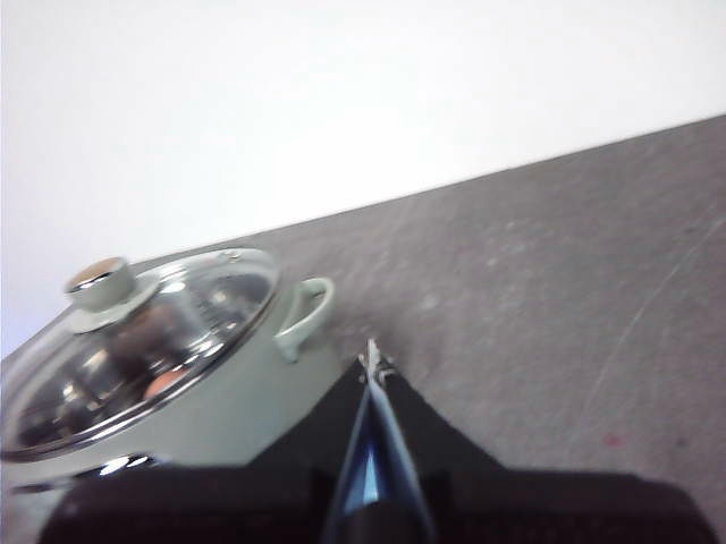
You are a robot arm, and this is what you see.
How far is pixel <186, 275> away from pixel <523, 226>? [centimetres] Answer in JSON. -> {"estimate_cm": 37.7}
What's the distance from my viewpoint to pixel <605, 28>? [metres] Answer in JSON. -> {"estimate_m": 0.652}
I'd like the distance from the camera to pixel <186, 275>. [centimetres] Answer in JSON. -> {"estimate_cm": 45.7}
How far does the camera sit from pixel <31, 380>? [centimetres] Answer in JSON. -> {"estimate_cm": 40.1}
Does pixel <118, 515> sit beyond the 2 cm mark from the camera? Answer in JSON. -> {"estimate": true}
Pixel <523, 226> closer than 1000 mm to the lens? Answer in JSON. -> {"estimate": true}
